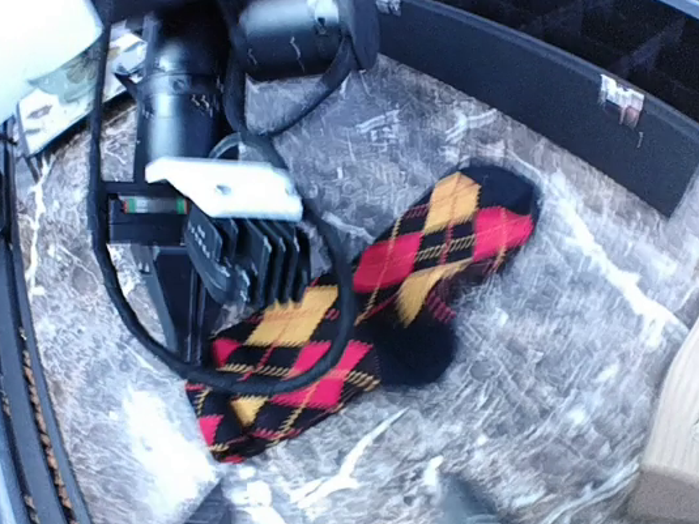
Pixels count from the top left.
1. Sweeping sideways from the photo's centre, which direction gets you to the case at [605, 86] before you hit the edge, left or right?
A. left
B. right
B. right
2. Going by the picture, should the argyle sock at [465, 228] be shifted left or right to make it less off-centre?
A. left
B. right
A. left
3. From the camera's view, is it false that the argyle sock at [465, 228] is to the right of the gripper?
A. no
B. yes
A. no
